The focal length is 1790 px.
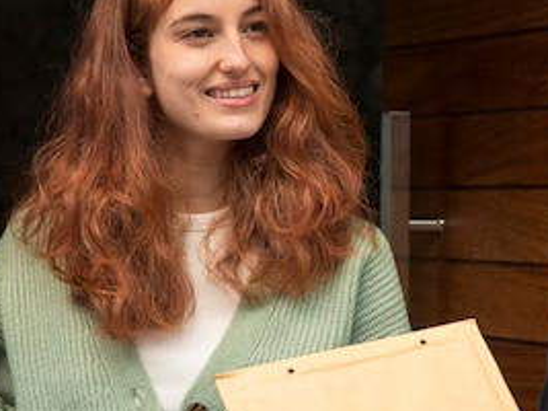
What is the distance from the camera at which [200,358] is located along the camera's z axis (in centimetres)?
237

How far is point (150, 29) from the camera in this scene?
8.12 feet

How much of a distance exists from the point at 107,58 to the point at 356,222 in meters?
0.41

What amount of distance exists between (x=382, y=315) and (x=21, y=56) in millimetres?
4329

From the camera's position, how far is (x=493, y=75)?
3438mm

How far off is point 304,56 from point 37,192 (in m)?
0.41

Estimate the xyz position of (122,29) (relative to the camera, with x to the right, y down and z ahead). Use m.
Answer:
(-0.21, -0.24, 2.49)

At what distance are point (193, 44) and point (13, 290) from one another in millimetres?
409

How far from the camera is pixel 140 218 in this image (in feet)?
7.92

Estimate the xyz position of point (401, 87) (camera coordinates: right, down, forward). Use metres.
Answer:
(0.27, -0.25, 3.74)

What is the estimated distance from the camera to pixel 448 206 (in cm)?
357

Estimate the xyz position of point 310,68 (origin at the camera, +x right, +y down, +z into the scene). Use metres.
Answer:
(0.05, -0.19, 2.49)

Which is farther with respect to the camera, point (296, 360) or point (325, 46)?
point (325, 46)

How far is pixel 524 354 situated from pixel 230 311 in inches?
42.3

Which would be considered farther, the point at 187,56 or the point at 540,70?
the point at 540,70

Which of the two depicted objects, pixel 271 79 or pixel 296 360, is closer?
pixel 296 360

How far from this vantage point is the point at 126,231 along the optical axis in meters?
2.41

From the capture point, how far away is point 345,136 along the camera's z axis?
8.43ft

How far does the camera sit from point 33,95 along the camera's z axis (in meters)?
6.55

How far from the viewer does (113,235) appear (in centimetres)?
241

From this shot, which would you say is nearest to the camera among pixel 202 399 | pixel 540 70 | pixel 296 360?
pixel 296 360

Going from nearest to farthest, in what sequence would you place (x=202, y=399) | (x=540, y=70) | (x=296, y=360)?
(x=296, y=360) → (x=202, y=399) → (x=540, y=70)

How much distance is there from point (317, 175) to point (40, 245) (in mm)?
389
